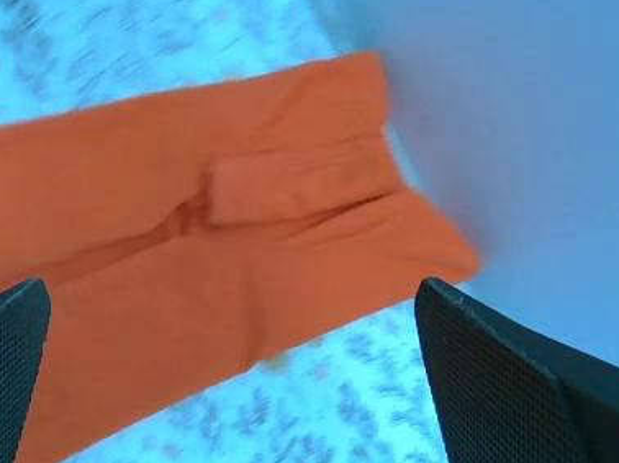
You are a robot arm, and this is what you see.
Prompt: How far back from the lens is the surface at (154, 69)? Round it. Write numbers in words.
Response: fifty centimetres

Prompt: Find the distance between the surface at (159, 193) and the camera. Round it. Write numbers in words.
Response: forty-five centimetres

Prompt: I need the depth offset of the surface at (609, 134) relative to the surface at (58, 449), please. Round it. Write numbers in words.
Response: six centimetres

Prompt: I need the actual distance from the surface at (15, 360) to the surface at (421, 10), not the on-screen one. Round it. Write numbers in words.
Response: forty-eight centimetres

